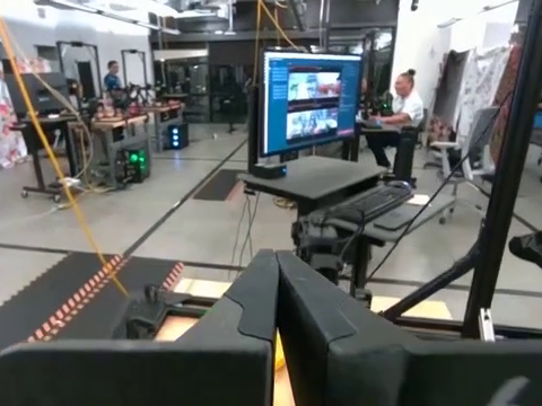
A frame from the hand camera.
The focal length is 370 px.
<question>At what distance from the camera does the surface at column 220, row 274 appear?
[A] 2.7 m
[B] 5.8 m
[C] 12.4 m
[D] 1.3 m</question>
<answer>A</answer>
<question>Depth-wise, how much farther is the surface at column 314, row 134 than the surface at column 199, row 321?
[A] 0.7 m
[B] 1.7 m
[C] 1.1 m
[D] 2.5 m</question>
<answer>B</answer>
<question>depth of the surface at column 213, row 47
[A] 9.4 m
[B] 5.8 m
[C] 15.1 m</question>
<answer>B</answer>
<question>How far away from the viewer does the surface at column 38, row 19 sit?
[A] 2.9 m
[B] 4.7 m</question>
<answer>B</answer>
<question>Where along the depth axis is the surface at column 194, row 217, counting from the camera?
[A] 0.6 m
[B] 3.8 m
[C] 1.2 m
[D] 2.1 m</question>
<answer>B</answer>
